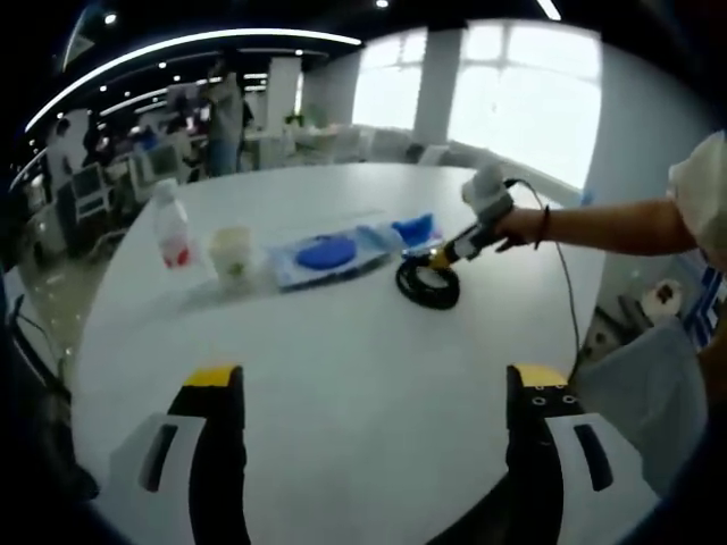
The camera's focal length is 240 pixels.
Could you estimate how far pixel column 202, row 386 is from the camera, in inches? Return JSON.
Answer:
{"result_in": 2.8}
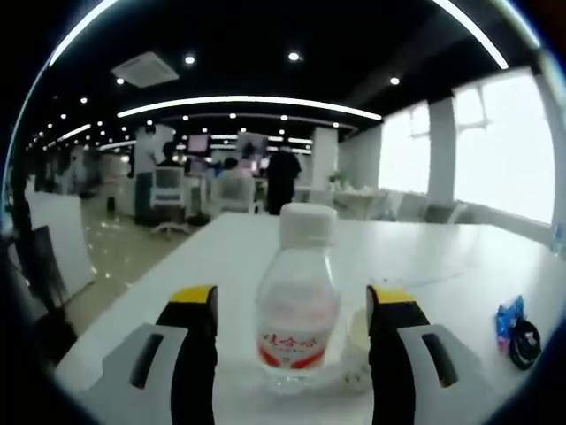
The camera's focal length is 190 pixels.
Could you estimate how far pixel column 428, row 204 is from the camera, in inches? Return JSON.
Answer:
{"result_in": 79.4}
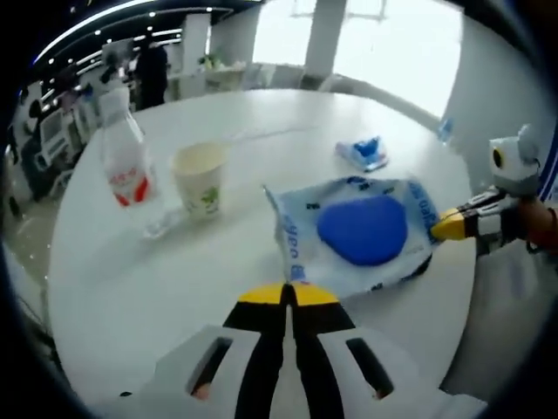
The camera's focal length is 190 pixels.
Could you estimate how far pixel column 262, row 272 is from the camera, in inches? Return JSON.
Answer:
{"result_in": 7.4}
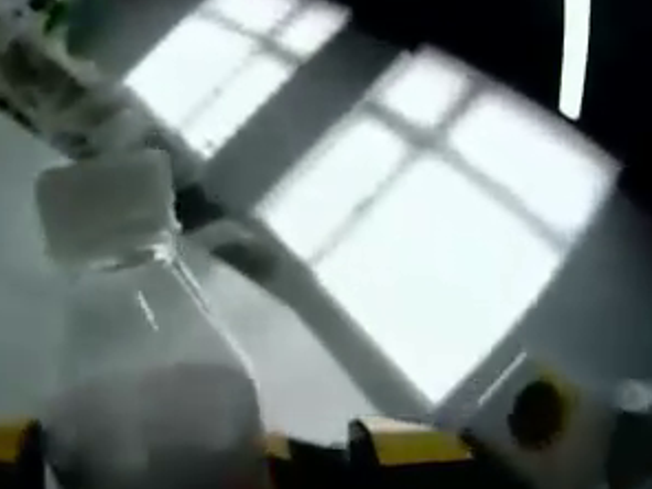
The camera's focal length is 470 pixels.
Could you estimate how far pixel column 514, row 296 is from the camera, in inches? Return JSON.
Answer:
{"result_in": 94.8}
